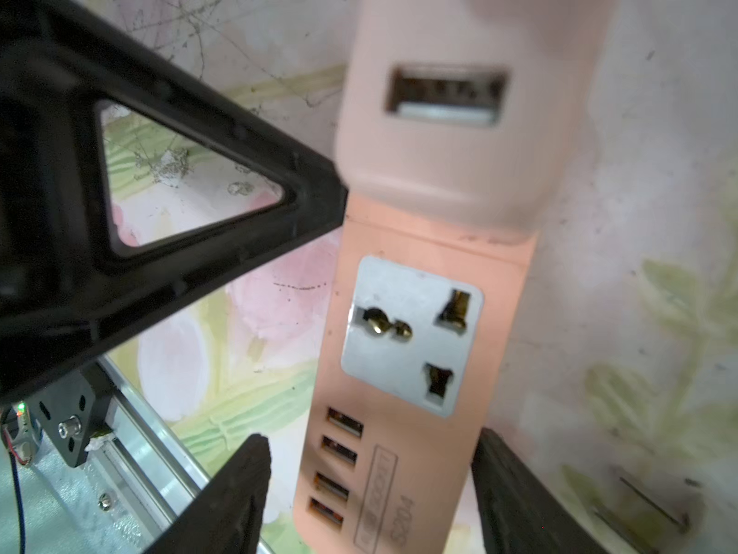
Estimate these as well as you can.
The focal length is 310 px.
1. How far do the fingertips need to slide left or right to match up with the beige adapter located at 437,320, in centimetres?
1.8 to the right
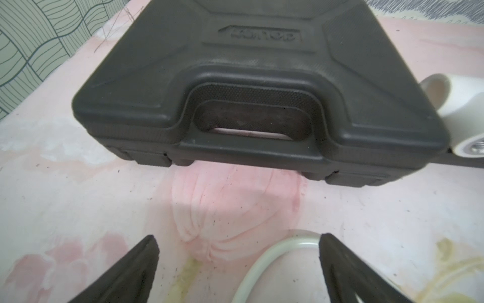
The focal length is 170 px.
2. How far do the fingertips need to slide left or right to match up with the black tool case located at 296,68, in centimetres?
3.9 to the right
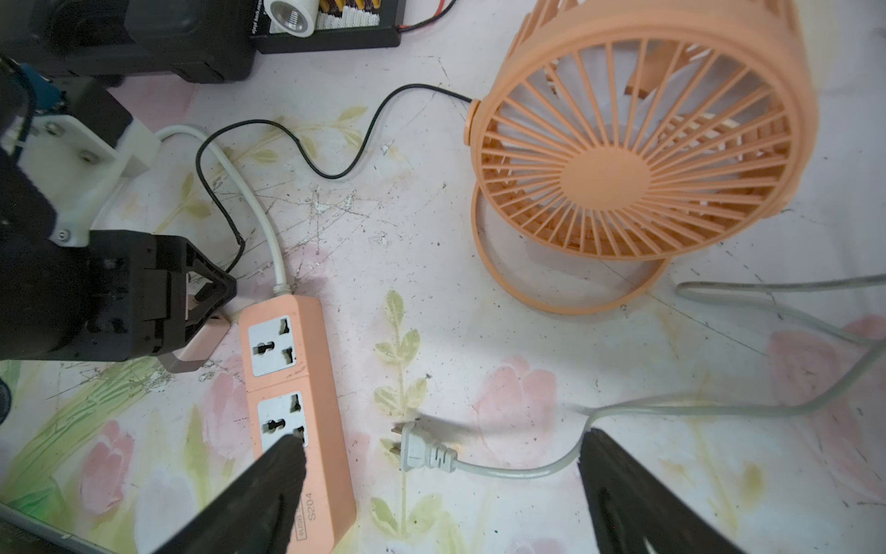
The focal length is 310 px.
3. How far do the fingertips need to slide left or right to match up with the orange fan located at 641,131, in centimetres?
7.7 to the right
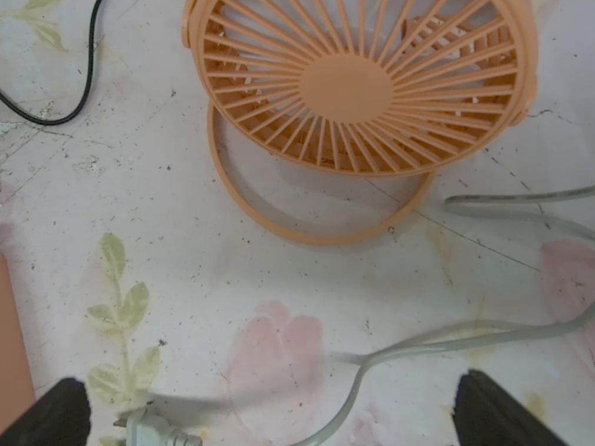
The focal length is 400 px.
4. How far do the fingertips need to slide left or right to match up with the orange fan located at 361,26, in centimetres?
3.0 to the right
